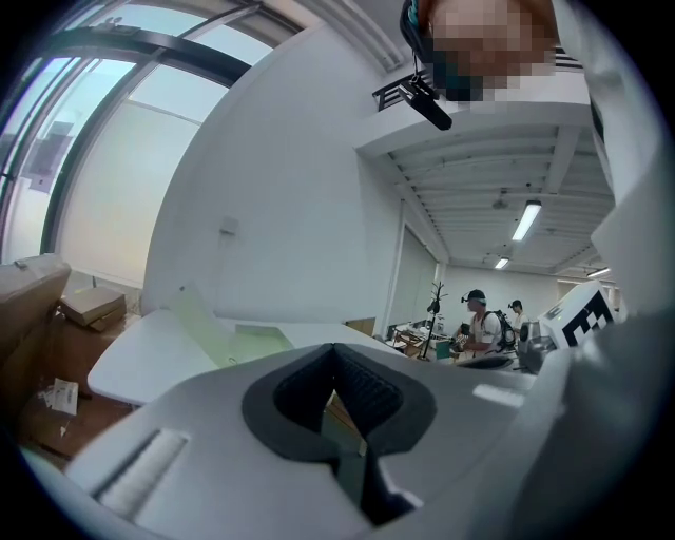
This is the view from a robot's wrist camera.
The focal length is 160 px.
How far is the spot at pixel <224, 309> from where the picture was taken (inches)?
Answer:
29.9 in
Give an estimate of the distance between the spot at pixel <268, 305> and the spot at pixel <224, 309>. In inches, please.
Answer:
10.5 in
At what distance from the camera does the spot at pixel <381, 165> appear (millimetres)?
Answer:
1642 mm
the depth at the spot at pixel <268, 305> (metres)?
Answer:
0.939 m
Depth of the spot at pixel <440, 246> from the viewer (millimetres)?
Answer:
3673 mm
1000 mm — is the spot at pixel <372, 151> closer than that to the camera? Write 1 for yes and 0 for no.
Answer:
0
